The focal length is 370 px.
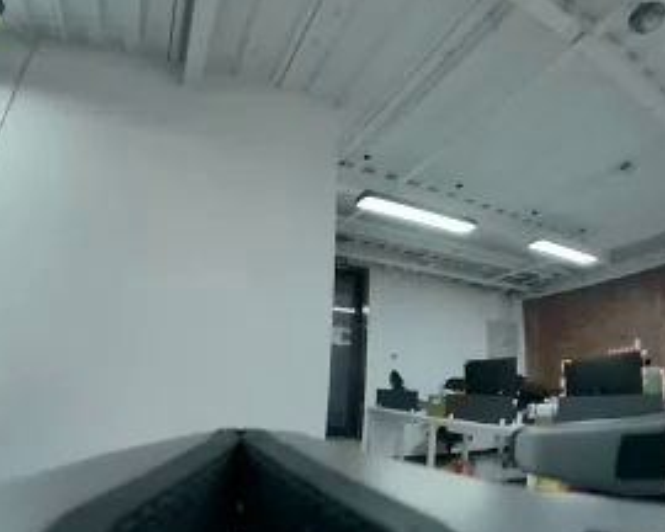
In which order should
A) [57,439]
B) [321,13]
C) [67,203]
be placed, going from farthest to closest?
[321,13] → [67,203] → [57,439]

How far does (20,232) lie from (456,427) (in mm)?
3620

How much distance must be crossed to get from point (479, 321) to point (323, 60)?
454.2 cm

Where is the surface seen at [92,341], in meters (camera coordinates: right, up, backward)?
(-1.025, -0.343, -1.380)

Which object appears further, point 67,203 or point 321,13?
point 321,13

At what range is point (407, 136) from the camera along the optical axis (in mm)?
2674

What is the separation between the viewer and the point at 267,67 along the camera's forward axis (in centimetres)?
201.2

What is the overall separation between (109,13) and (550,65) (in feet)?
7.981

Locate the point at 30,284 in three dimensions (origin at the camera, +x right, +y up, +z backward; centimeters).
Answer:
(-130.5, -9.6, -128.9)

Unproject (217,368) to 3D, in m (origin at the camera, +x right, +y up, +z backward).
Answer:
(-0.514, -0.479, -1.625)

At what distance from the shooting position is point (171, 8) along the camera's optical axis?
1.546m

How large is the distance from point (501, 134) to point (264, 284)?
6.705ft

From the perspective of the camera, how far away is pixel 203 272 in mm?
1680

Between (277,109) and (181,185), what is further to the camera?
(277,109)

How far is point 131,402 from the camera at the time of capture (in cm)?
141.2

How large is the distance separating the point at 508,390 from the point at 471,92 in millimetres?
2458

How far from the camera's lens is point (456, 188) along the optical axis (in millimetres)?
3411

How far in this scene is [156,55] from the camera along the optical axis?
1800 millimetres

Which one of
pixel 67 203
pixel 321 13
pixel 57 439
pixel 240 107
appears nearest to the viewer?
pixel 57 439

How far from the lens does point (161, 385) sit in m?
1.488

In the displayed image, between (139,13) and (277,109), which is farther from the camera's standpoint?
(277,109)

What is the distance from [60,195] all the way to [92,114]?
0.485 m

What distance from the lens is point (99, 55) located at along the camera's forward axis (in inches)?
64.38
